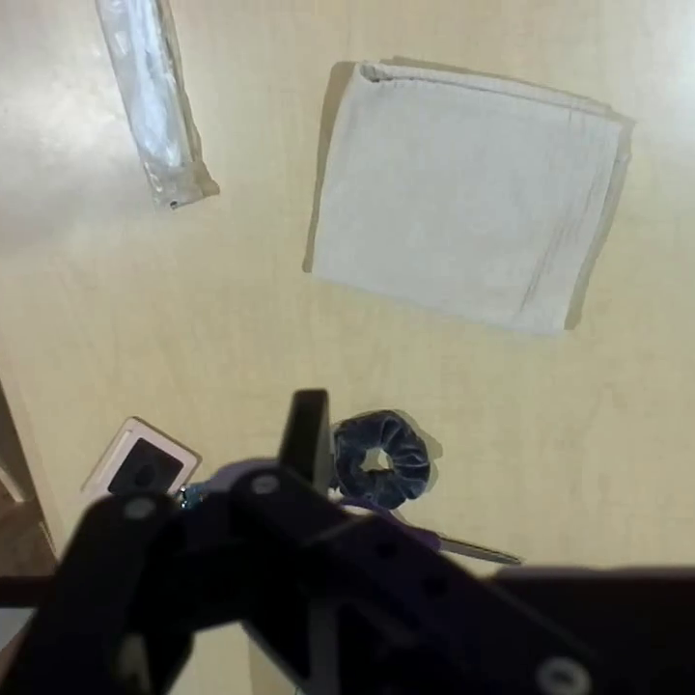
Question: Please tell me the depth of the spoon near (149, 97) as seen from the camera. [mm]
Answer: Around 569 millimeters.

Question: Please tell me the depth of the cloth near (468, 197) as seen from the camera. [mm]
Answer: Around 575 millimeters.

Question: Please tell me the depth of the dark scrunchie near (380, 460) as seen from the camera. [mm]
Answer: Around 694 millimeters.

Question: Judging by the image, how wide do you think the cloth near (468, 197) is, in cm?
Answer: That'd be about 24.8 centimeters.

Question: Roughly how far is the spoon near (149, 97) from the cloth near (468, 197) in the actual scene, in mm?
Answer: Just about 269 millimeters.

